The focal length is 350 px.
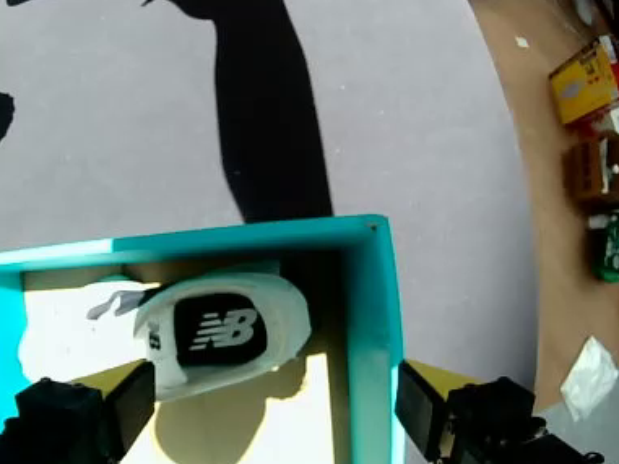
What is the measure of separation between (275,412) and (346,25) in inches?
16.75

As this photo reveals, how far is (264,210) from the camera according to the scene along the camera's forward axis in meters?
0.322

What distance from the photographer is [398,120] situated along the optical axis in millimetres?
340

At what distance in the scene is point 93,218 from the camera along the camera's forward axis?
1.012 ft

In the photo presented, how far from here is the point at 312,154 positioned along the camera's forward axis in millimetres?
330

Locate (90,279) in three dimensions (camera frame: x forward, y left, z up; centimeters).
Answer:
(29.5, 22.1, -4.9)

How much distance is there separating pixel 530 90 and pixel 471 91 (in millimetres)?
1252

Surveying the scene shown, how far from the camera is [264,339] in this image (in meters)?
0.256

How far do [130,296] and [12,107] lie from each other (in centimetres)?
34.3

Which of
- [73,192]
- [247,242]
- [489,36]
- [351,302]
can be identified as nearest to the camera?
[247,242]

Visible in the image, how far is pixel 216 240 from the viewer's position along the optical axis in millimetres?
180

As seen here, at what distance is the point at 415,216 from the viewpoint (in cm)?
33.3

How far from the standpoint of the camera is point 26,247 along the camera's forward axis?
0.299 metres

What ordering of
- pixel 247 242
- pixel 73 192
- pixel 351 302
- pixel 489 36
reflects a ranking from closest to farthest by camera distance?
pixel 247 242, pixel 351 302, pixel 73 192, pixel 489 36

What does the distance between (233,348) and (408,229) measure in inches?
7.81

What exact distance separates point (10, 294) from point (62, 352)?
13.2 centimetres

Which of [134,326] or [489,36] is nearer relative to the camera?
[134,326]

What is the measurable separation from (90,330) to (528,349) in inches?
17.87

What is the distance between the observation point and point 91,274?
29.5 cm

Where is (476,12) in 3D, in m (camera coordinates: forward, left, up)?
(1.214, -0.801, 1.007)

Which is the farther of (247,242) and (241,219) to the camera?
(241,219)

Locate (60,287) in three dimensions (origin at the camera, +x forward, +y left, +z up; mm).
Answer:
(291, 261, -60)

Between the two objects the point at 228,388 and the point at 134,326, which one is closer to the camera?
the point at 134,326
